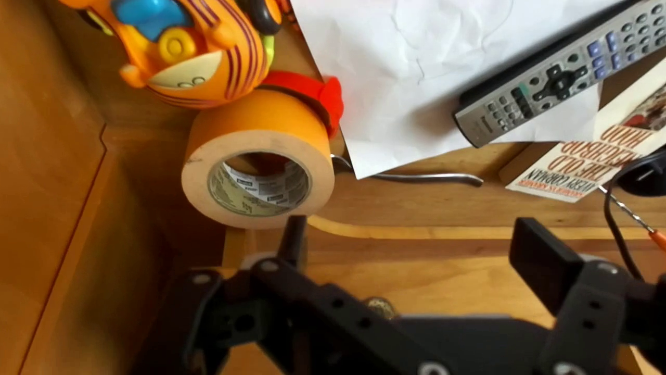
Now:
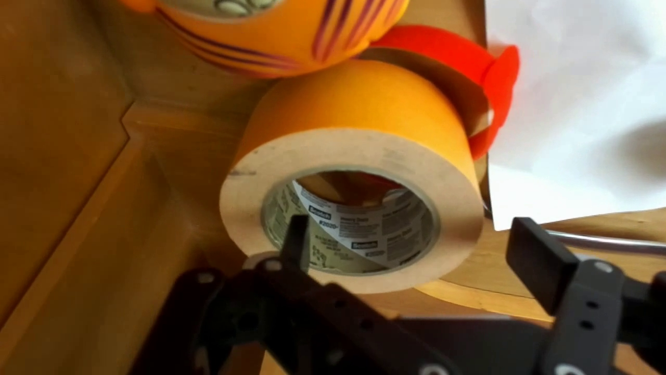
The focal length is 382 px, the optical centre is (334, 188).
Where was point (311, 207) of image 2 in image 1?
[238, 179]
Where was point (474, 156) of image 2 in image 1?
[329, 136]
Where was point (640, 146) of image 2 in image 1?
[420, 120]
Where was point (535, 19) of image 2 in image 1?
[339, 63]
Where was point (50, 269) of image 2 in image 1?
[78, 235]
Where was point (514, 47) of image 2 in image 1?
[334, 77]
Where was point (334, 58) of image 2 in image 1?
[236, 97]
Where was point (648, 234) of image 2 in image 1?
[447, 170]
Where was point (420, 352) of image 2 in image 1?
on the gripper
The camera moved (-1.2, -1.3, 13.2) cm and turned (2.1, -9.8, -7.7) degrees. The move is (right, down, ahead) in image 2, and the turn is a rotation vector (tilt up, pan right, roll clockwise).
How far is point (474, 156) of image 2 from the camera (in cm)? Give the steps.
Match in image 1: (329, 136)
Lens distortion: small
With the camera's turn undone = (329, 136) rotated by (-2.1, 9.8, 7.7) degrees = (401, 154)
Disparity in x = 401 - 474 = -73 px
Pixels from centre = 401 - 334 = 67 px
Depth = (focal length * move right - pixels from centre * move ahead) / disparity = (382 * (-1.2) - 67 * 13.2) / (-73) = (-458.4 - 884.4) / (-73) = -1342.8 / (-73) = 18.4 cm
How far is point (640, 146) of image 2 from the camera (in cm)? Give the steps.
Match in image 1: (420, 120)
Lens distortion: small
With the camera's turn undone = (420, 120) rotated by (-2.1, 9.8, 7.7) degrees = (499, 148)
Disparity in x = 499 - 640 = -141 px
Pixels from centre = 499 - 334 = 165 px
Depth = (focal length * move right - pixels from centre * move ahead) / disparity = (382 * (-1.2) - 165 * 13.2) / (-141) = (-458.4 - 2178) / (-141) = -2636.4 / (-141) = 18.7 cm
